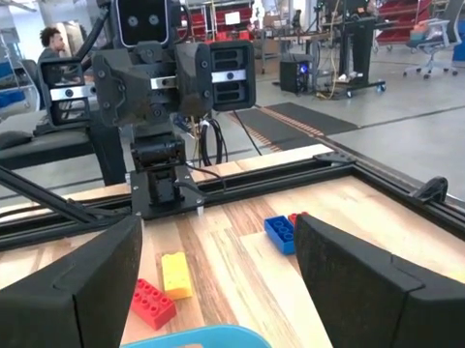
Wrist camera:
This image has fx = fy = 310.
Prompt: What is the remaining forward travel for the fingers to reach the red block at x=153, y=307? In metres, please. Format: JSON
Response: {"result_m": 0.181}

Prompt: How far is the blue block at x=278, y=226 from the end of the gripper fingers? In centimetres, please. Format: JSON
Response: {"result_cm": 37.0}

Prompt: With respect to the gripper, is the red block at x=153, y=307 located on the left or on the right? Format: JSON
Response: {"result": "left"}

